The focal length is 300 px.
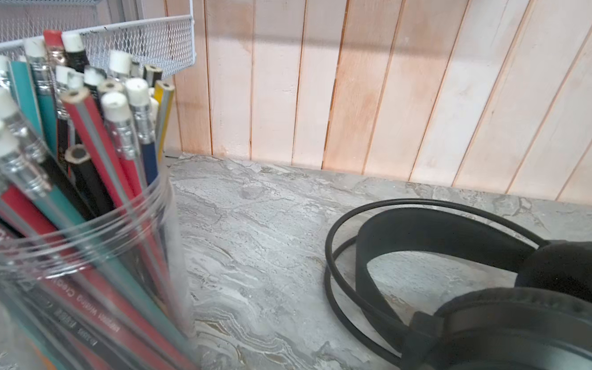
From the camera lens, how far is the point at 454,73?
0.432 m

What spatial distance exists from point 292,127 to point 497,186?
32.2 centimetres

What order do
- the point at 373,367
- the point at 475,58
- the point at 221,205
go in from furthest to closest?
the point at 475,58 → the point at 221,205 → the point at 373,367

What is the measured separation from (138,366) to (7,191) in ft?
0.342

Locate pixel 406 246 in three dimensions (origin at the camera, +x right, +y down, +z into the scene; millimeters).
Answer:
(114, 63, 325)

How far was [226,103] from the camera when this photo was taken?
0.470m

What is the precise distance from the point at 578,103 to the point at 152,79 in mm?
526

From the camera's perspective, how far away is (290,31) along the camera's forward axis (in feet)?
1.389

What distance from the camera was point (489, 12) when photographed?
403mm

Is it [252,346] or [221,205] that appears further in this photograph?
[221,205]

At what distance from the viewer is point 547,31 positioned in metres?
0.407

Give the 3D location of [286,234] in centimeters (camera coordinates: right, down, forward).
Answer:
(-1.3, 5.2, 32.5)

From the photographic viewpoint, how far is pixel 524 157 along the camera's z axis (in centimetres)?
47.0

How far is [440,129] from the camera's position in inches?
18.18

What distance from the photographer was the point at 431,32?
41.5 centimetres

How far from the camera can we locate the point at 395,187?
433 mm

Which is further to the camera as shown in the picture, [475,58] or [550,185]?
[550,185]

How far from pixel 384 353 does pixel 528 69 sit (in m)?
0.392

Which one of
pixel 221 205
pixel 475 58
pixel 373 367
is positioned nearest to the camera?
pixel 373 367

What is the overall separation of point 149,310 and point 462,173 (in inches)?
18.96

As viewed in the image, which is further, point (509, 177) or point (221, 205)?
point (509, 177)

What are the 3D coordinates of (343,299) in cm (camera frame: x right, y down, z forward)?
(4.1, 9.6, 26.2)

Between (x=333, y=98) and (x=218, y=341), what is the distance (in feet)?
1.141
